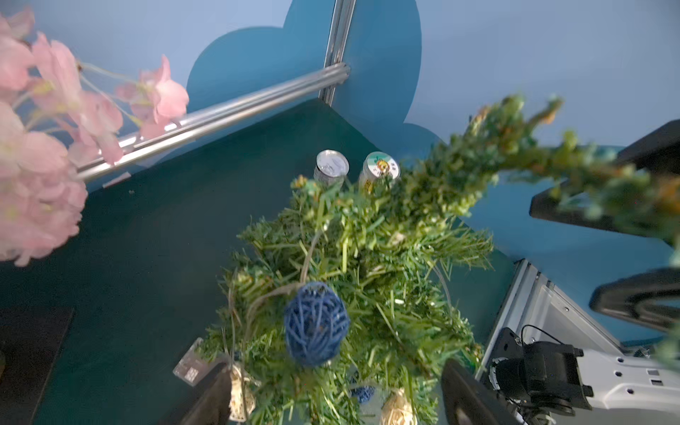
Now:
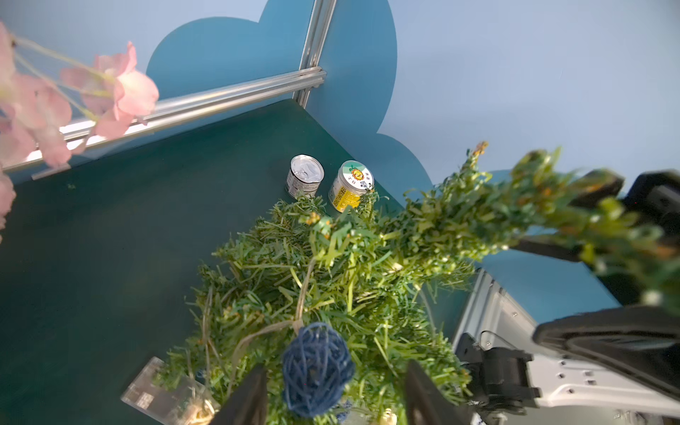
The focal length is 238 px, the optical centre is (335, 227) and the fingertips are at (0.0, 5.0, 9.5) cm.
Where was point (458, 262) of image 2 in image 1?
[446, 221]
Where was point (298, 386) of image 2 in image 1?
[296, 335]
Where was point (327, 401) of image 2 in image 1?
[321, 348]
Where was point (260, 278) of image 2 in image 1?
[279, 257]
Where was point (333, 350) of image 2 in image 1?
[328, 305]
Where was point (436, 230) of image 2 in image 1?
[423, 190]
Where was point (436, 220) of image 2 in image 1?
[422, 181]
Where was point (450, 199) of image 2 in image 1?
[433, 158]
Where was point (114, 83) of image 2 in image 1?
[153, 91]
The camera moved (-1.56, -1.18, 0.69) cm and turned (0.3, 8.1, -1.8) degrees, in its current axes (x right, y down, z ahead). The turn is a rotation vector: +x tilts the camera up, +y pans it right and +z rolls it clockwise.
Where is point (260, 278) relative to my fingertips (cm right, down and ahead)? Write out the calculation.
In image 1: (279, 257)
Lens distortion: small, but non-square pixels can throw off triangulation
Depth ~ 15.4 cm
Right of the camera ~ -4.9 cm
Down from the camera ~ 3.0 cm
From the fingertips = (right, down, depth) - fingertips = (-4.9, 3.0, 15.4) - (0.0, 5.0, 9.5) = (-4.9, -2.0, 5.9) cm
Between the fingers? no
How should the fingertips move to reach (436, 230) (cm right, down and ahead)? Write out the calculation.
In image 1: (423, 190)
Lens distortion: small
Corrected for the turn = (423, 190) rotated by (-0.3, -8.1, 1.8) degrees = (387, 195)
Parallax in x = 387 - 436 = -49 px
Pixels from centre = 387 - 335 = 52 px
Depth = (focal length * move right - pixels from centre * move ahead) / parallax = (238 * (-1.56) - 52 * 0.69) / (-49) = (-371.28 - 35.88) / (-49) = -407.16 / (-49) = 8.3 cm
Right of the camera = (x - centre x) * depth / focal length = (436 - 335) * 8.3 / 238 = 3.5 cm
Down from the camera = (y - centre y) * depth / focal length = (230 - 227) * 8.3 / 238 = 0.1 cm
From the fingertips = (right, down, depth) - fingertips = (3.5, 0.1, 8.3) - (0.0, 5.0, 9.5) = (3.5, -4.9, -1.2) cm
Between the fingers? no
